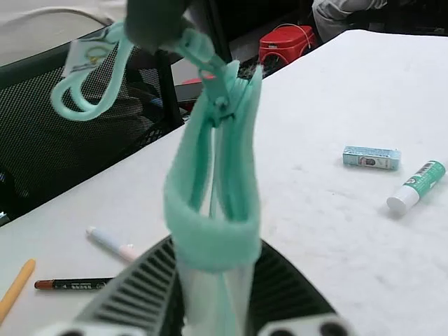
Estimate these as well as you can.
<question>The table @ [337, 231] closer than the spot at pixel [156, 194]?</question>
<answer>yes</answer>
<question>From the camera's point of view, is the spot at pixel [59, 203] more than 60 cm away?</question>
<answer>no</answer>
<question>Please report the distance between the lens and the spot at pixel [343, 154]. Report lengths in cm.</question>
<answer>37.6 cm</answer>
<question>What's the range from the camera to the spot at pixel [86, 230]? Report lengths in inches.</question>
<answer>15.2 in</answer>
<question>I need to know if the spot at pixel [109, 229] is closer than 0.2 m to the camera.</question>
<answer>no</answer>
